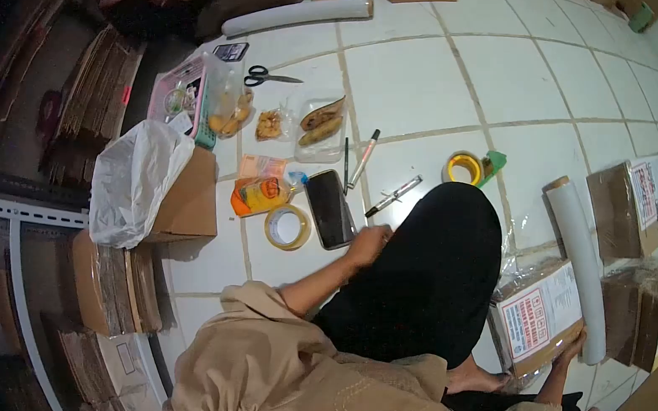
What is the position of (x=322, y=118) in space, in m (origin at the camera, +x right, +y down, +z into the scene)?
(-0.017, -0.200, 0.571)

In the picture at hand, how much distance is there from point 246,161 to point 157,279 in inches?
19.34

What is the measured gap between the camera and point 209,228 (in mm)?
598

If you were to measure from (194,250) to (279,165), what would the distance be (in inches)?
13.53

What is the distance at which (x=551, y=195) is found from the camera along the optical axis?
16.54 inches

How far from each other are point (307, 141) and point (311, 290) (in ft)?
1.136

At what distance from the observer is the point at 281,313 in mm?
322

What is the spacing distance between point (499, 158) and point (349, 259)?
365 mm

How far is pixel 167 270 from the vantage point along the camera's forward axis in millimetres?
664

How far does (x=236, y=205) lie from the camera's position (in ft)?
1.975

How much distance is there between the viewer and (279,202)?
22.33 inches

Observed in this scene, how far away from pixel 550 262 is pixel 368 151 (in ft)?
1.587

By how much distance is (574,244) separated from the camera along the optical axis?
14.58 inches

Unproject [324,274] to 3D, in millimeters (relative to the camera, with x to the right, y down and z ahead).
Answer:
(-8, 111, 411)

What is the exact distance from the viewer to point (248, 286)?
1.153 ft

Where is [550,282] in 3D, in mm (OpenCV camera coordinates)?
(430, 152, 351)

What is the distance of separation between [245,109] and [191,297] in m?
0.544

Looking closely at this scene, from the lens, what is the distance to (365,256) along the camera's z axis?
1.386 feet
